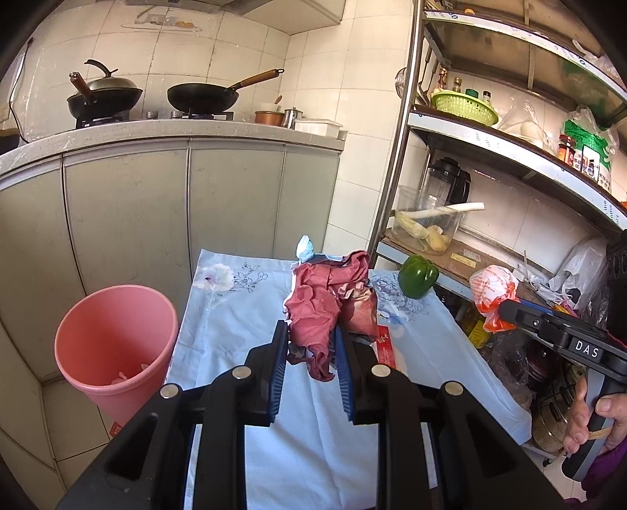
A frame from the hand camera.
Which of the spot at <396, 188> or the spot at <302, 470> is the shorter distance from the camera?
The spot at <302, 470>
Determine whether the spot at <182, 201> is positioned at a distance of less than 150 centimetres from the camera.
Yes
Along the viewing direction, how far away is the spot at <110, 283>?
Roughly 55.5 centimetres
Between the spot at <110, 283> and the spot at <396, 188>, what's the distance?
Roughly 91.7 centimetres
how far apart the spot at <432, 369> and the spot at <454, 254>
Roughly 51.9 centimetres
Give the depth of the spot at <468, 131> relative to the camera.
Roughly 44.4 centimetres
